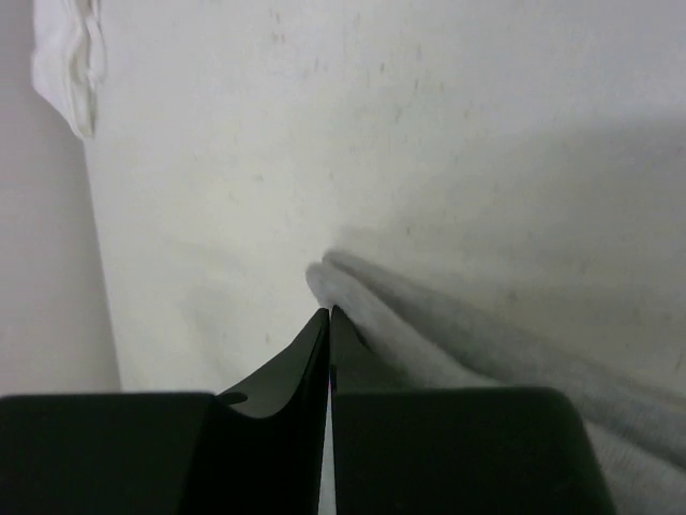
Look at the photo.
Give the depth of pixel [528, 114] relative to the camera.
Close to 10.7 cm.
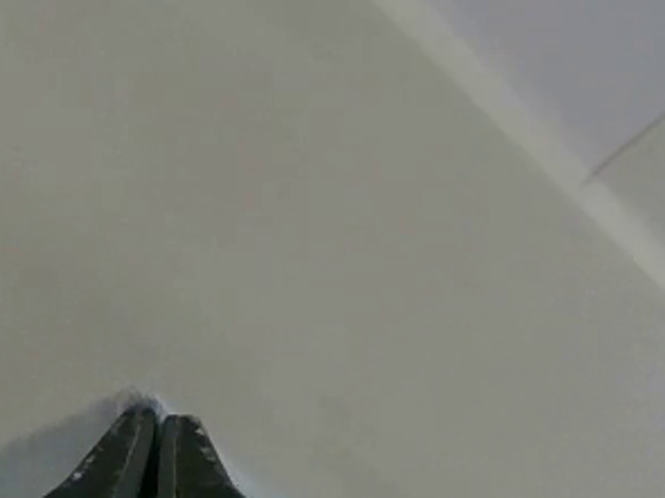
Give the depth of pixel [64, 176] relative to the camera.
Close to 48.6 cm.
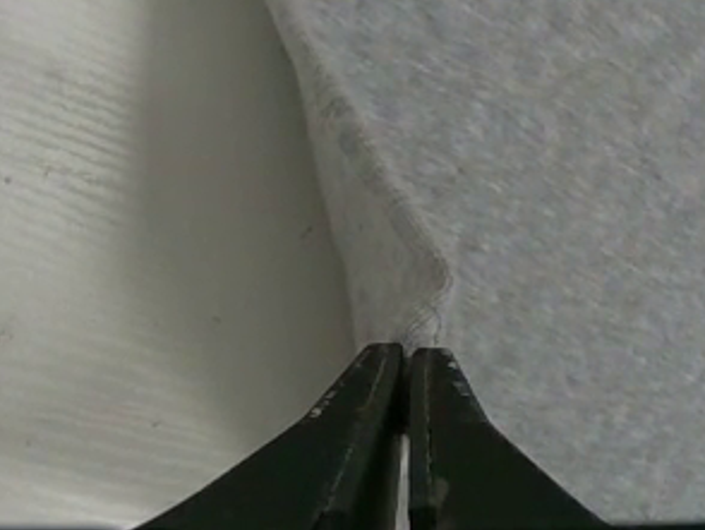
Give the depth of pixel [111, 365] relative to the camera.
Close to 21.2 cm.
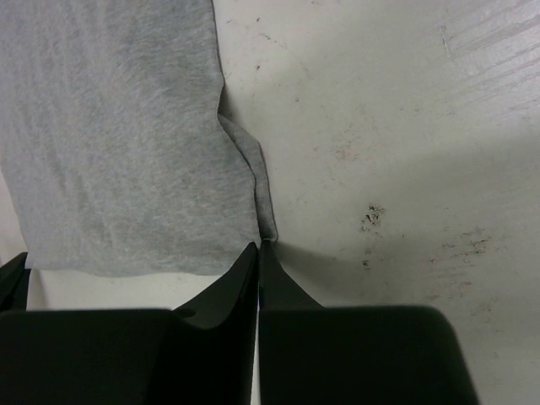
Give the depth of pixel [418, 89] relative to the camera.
Close to 9.8 cm.
